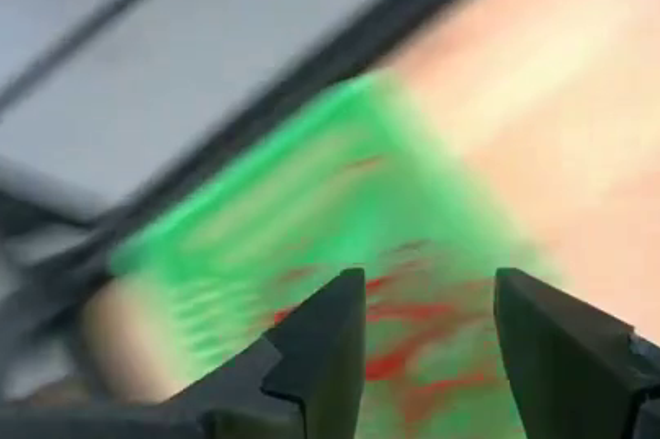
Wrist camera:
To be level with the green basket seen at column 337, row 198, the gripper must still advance 125mm.
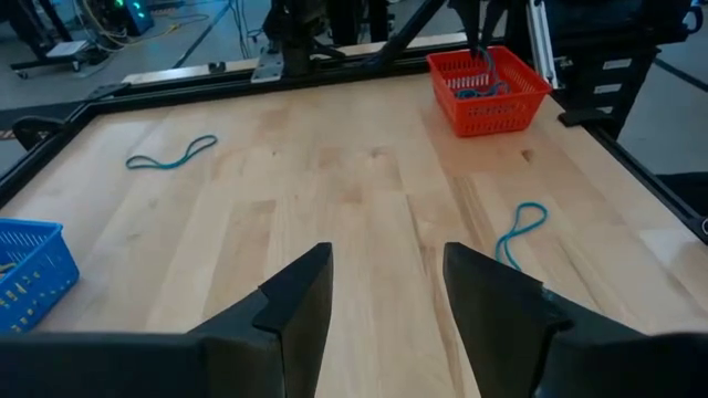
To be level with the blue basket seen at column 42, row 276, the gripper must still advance 159mm.
